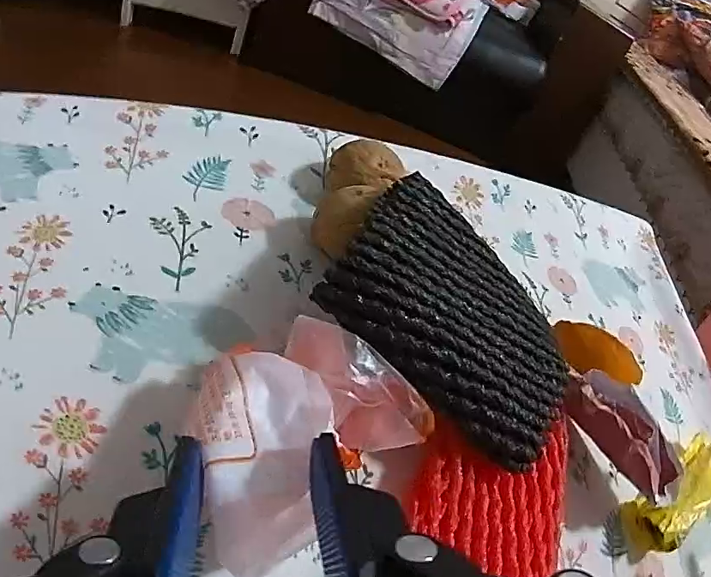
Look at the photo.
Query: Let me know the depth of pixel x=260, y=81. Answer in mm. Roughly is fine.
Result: about 1305 millimetres
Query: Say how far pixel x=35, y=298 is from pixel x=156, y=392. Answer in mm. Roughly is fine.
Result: about 57 millimetres
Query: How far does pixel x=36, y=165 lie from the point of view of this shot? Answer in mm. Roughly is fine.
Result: about 196 millimetres
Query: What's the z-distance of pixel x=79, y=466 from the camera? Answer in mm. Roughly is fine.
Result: about 131 millimetres
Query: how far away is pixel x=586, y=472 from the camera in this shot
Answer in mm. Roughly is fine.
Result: about 209 millimetres
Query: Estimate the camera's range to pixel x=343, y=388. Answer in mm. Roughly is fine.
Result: about 148 millimetres
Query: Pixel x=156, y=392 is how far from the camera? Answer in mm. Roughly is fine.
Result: about 157 millimetres
